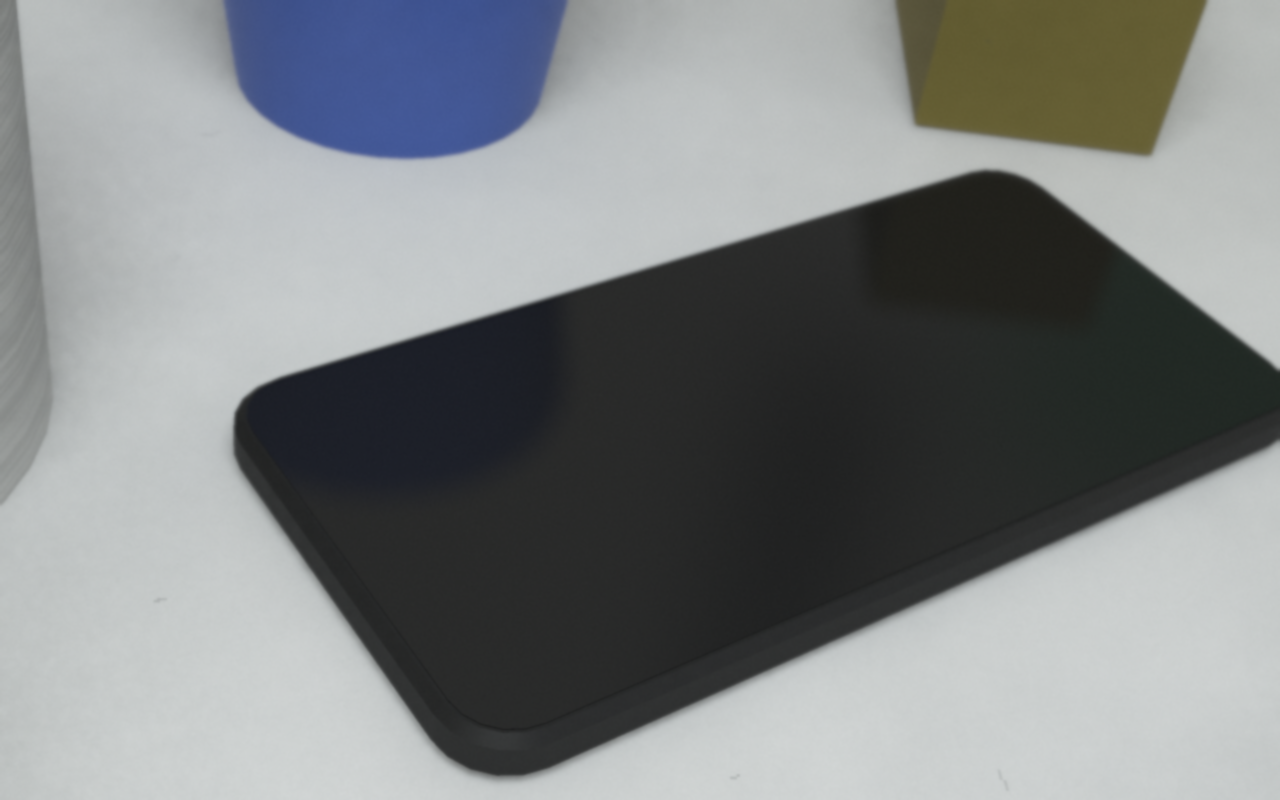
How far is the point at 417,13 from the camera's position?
0.314 metres

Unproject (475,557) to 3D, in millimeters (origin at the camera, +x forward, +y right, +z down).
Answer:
(253, -22, 21)

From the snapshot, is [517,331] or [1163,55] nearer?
[517,331]

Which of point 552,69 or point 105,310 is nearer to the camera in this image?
point 105,310

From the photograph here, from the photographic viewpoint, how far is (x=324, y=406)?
0.893 ft

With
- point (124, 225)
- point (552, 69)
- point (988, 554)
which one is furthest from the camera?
point (552, 69)

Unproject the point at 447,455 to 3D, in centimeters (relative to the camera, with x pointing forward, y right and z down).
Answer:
(26.8, -2.8, 0.8)

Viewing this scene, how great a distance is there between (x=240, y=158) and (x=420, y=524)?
0.105 metres

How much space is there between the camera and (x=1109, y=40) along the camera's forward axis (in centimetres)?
35.7

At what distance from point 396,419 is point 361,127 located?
0.264 ft

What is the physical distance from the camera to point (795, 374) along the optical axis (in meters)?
0.292

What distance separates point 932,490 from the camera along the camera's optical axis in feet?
0.905

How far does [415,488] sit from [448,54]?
9.4 cm

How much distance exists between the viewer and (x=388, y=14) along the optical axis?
1.031 ft

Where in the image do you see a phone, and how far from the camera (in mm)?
(737,456), 276 mm

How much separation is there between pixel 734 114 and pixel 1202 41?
120 mm

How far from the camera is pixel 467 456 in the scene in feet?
0.879

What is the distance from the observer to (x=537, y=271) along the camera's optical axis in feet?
1.043
